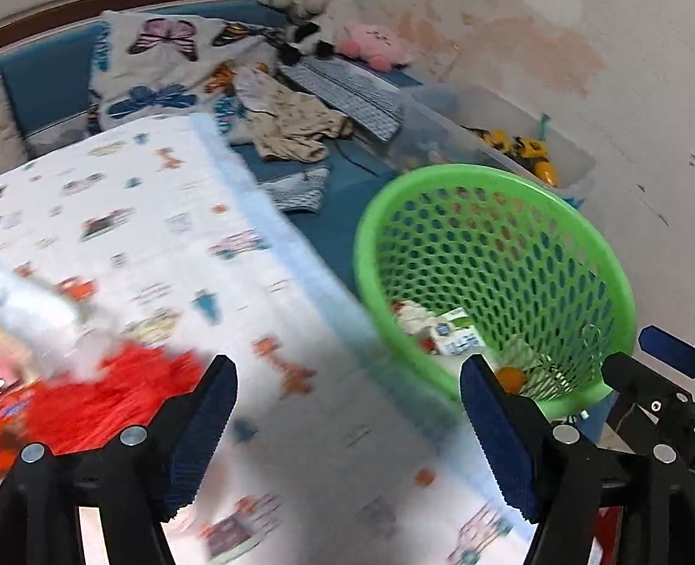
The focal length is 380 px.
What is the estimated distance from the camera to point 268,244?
0.32 m

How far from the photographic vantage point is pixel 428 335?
453mm

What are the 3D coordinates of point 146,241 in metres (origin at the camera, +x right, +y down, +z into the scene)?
(-0.176, -0.034, 0.297)

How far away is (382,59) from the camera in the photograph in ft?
3.19

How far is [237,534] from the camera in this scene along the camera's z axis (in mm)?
170

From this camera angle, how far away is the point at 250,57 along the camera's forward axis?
981 mm

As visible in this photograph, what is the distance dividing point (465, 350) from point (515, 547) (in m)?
0.30

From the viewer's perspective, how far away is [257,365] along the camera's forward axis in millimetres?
243

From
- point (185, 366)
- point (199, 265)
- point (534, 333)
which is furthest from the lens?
point (534, 333)

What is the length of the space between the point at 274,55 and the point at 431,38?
50.3 cm

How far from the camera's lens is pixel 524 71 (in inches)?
30.32

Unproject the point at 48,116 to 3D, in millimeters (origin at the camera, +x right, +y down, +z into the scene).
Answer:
(-871, -468, 756)

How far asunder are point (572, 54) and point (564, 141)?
221 millimetres

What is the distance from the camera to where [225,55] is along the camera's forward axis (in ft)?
3.05

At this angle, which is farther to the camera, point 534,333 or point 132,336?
point 534,333

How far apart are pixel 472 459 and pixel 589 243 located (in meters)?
0.26

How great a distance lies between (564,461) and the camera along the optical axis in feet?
0.21

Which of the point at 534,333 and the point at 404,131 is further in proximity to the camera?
the point at 404,131

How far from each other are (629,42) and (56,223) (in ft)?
3.43

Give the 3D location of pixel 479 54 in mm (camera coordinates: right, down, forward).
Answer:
(360, -610, 841)

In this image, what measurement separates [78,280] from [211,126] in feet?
0.90

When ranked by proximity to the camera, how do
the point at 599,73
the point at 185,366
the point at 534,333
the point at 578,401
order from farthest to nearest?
the point at 599,73, the point at 534,333, the point at 578,401, the point at 185,366

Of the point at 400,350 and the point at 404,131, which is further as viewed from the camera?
the point at 404,131
